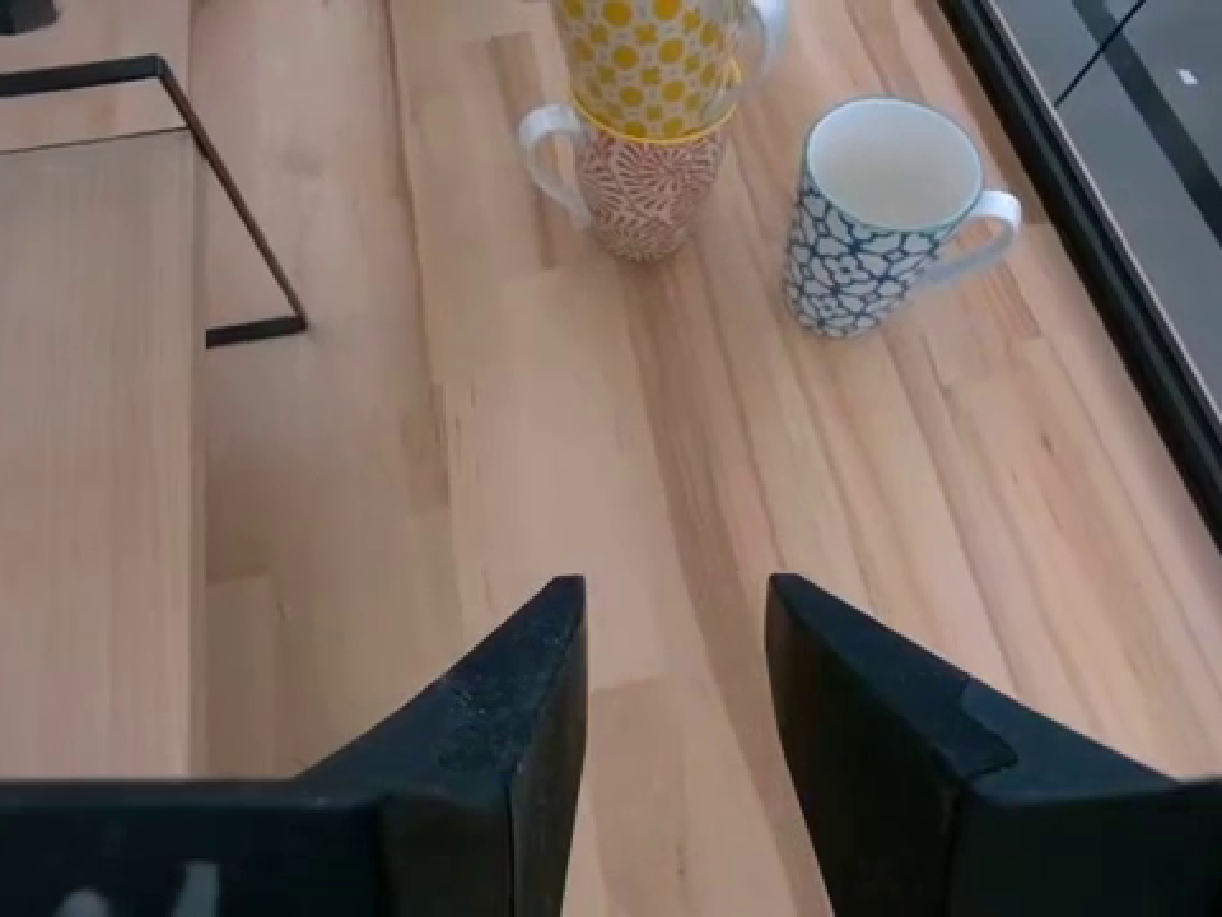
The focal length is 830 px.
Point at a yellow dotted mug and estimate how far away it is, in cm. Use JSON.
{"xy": [650, 49], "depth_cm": 35.4}
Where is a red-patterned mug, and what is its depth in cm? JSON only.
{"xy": [645, 179], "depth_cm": 42.3}
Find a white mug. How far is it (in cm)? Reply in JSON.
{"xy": [894, 192], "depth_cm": 41.6}
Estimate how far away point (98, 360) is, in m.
0.293
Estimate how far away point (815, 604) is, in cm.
9.5
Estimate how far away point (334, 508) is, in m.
0.429
